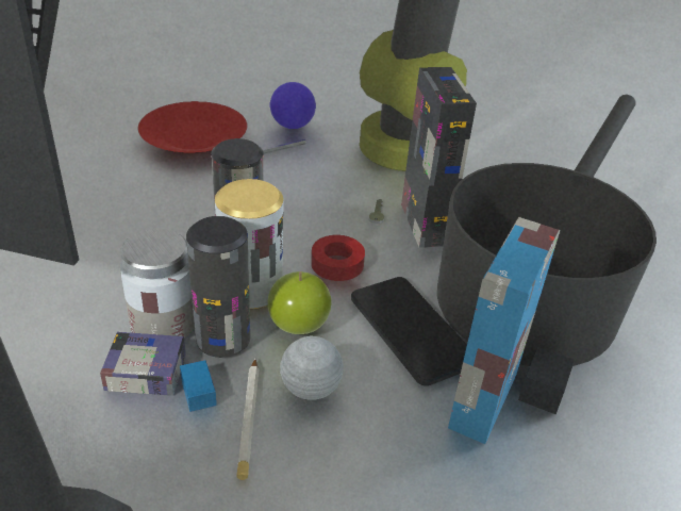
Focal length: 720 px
If you measured from the camera, would the spot at pixel [371, 297] or the can located at [219, 284] be closer? Between the spot at pixel [371, 297] and the can located at [219, 284], the lens is nearest to the can located at [219, 284].
Does the plate located at [192, 126] lie beyond 0.6 metres of the camera? (Y/N) Y
Compute the depth of the ball located at [312, 367] in camera coordinates. No need to be exact. The z-distance from the camera to the ball located at [312, 367] is 0.62 metres.
Estimate the camera's range to the block located at [198, 385]. No need to be exact. The block located at [198, 385] is at a depth of 0.63 metres.
Work out how far the spot at pixel [190, 125] is from the camera's viewpoint. No need to be exact. The range from the camera to the spot at pixel [190, 125] is 1.04 metres.
